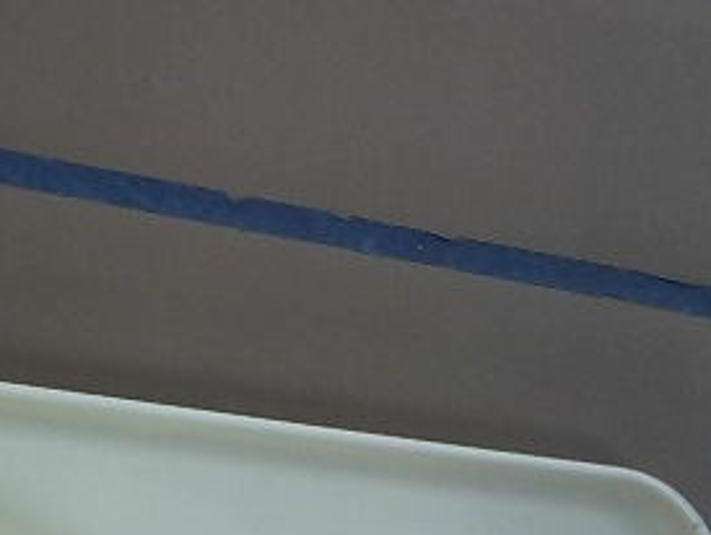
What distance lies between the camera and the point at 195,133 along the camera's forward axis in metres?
0.344

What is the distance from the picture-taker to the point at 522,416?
365mm

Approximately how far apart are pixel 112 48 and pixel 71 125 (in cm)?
2.6

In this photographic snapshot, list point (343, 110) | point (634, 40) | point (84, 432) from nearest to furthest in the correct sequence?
point (84, 432)
point (343, 110)
point (634, 40)

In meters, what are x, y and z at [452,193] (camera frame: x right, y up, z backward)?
(0.029, 0.022, -0.363)

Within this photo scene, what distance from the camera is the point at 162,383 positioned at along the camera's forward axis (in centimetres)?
33.8

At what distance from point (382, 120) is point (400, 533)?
0.118 metres

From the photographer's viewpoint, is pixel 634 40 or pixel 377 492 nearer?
pixel 377 492

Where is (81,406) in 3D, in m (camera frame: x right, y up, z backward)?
(-0.074, -0.038, -0.327)

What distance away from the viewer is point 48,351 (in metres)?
0.330

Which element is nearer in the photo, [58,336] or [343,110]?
[58,336]

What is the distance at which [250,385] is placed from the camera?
0.344 metres

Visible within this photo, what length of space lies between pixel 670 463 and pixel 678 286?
0.172ft

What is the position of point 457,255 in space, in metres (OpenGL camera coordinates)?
(0.030, 0.004, -0.362)

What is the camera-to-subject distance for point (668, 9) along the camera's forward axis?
1.263ft

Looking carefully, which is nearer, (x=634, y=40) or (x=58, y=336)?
(x=58, y=336)

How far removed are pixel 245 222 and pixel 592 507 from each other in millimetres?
130

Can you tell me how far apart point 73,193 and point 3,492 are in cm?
8.3

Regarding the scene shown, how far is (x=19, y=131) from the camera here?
33.1 centimetres

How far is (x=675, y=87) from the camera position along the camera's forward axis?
0.384 meters

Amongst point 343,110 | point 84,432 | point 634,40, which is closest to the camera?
point 84,432

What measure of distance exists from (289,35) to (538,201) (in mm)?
90

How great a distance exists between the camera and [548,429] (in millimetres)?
366
